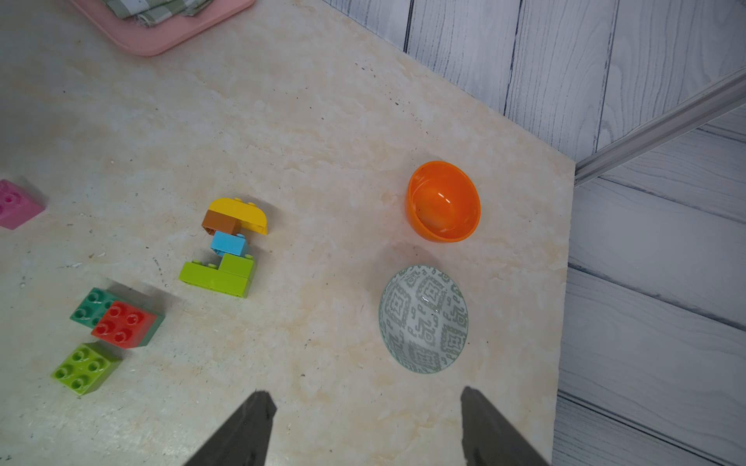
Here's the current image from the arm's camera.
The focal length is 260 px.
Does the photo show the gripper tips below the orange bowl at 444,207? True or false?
True.
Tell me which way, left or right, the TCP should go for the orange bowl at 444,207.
Right, judging by the image.
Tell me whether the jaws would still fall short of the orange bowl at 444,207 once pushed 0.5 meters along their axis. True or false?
false
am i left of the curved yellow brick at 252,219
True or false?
false
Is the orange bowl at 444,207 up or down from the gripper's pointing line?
It's down.
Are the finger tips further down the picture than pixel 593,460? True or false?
False.
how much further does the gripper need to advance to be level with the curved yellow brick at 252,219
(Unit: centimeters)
The curved yellow brick at 252,219: 21.8 centimeters.
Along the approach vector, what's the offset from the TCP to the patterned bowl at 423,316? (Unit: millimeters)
The patterned bowl at 423,316: 211 millimeters.
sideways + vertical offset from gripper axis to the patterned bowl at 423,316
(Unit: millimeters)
You'd move 71 millimeters right and 143 millimeters down.
